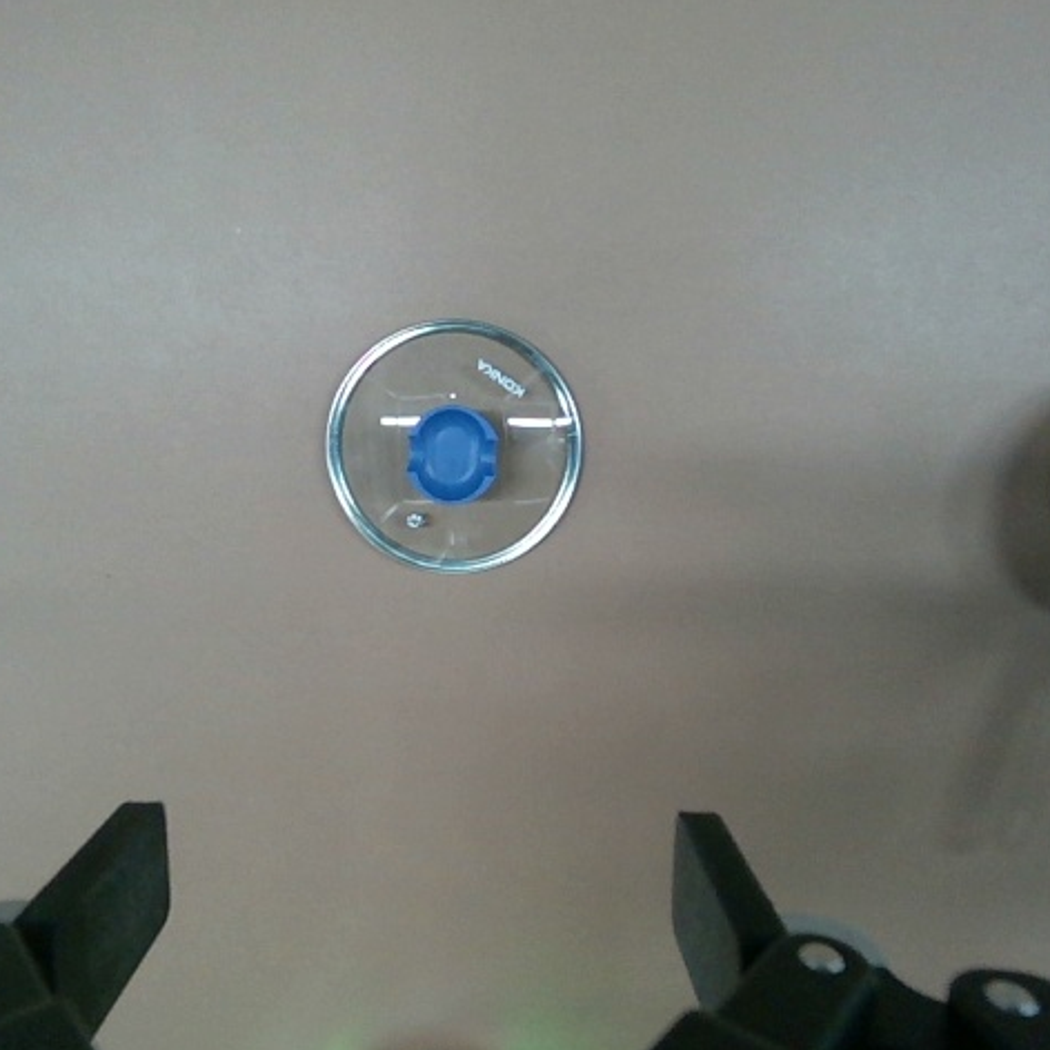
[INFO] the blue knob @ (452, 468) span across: 54 mm
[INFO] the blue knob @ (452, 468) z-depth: 537 mm
